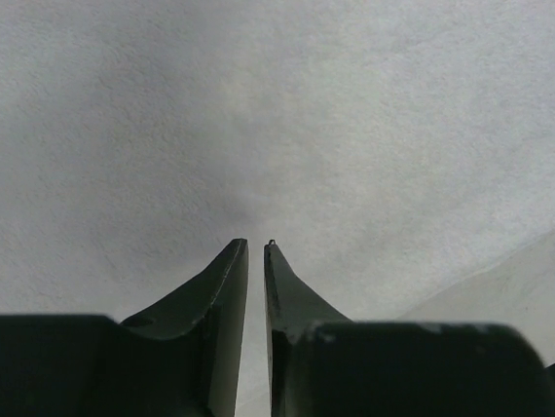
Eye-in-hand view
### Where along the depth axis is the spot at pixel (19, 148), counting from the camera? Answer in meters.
0.129 m, roughly.

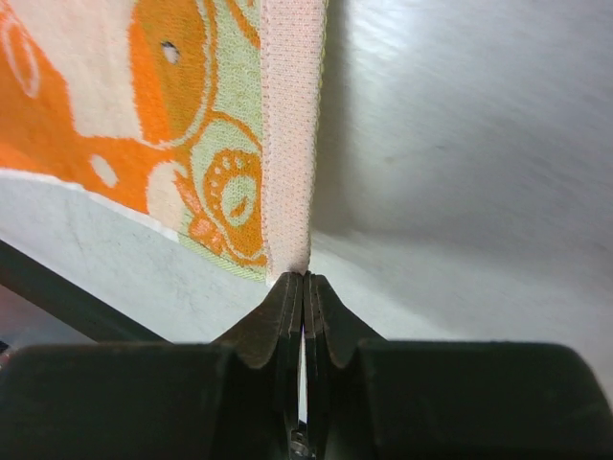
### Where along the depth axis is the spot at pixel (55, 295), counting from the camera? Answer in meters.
0.406 m, roughly.

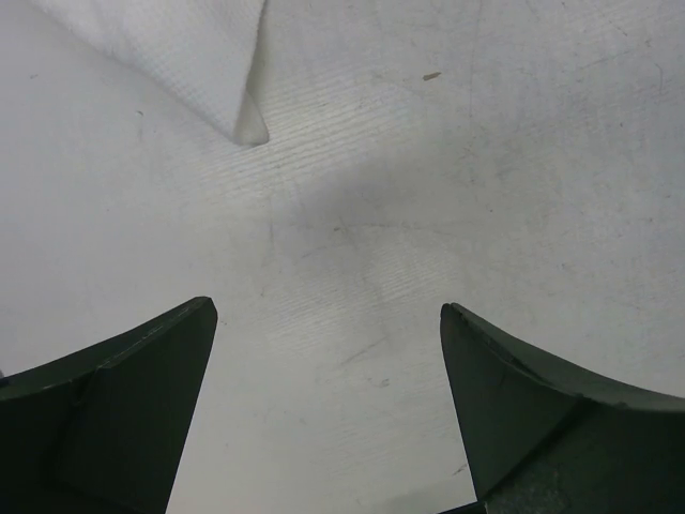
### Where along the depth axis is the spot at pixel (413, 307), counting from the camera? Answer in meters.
0.324 m, roughly.

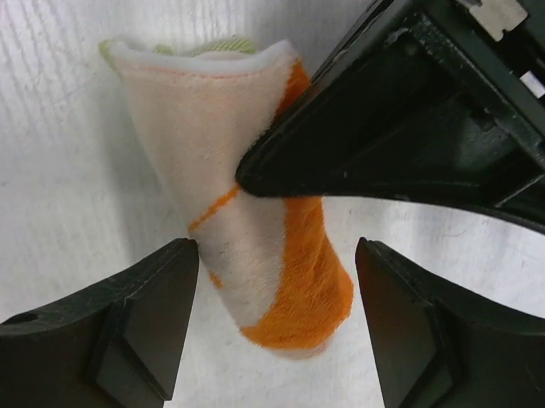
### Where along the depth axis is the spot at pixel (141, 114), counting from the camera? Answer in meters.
0.131 m, roughly.

